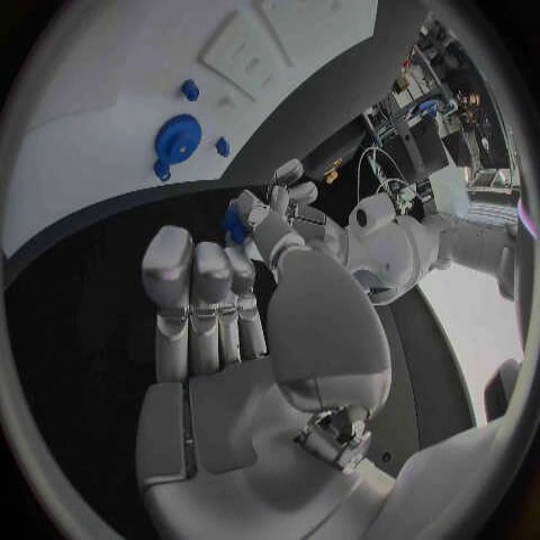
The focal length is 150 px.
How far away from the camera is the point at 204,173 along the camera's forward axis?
254mm

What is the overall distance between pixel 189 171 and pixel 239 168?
15.1 cm

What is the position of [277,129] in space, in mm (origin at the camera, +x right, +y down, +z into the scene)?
(26, -250, 285)

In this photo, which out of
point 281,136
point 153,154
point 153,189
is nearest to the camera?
point 153,154

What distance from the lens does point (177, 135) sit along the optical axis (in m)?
0.129

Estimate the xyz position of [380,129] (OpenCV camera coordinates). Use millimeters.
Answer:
(770, -748, 674)

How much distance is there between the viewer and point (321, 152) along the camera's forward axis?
1050mm

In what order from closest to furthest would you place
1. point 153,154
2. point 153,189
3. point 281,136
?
point 153,154 < point 153,189 < point 281,136

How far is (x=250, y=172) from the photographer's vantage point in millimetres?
403

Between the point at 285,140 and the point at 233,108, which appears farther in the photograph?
the point at 285,140

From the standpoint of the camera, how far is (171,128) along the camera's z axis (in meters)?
0.118

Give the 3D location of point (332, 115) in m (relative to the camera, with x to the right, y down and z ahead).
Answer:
(0.197, -0.365, 0.335)

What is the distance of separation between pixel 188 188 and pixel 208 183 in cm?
5.6

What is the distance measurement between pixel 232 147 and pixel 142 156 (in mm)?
161

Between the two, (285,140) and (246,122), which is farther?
(285,140)

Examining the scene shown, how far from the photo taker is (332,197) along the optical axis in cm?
243.2

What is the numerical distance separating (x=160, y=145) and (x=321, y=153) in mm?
1275

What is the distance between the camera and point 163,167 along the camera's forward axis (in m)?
0.153

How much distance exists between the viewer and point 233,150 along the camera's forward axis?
25.0 centimetres

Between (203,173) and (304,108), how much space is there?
246 mm

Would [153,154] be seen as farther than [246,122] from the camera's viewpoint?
No

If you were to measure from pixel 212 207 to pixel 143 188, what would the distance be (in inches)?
27.16

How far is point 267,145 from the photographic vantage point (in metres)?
0.324
